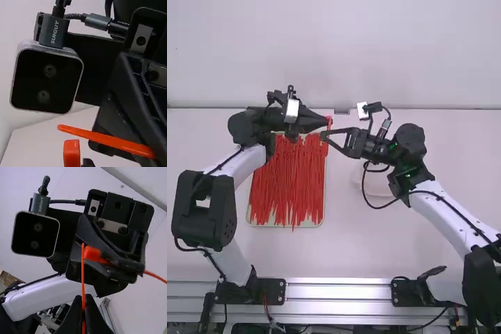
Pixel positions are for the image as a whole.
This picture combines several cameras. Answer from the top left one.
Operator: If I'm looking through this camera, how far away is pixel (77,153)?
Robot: 3.1 inches
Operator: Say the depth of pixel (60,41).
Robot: 5.7 inches
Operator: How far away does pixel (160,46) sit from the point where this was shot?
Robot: 5.4 inches
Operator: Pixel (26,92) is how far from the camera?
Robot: 5.6 inches
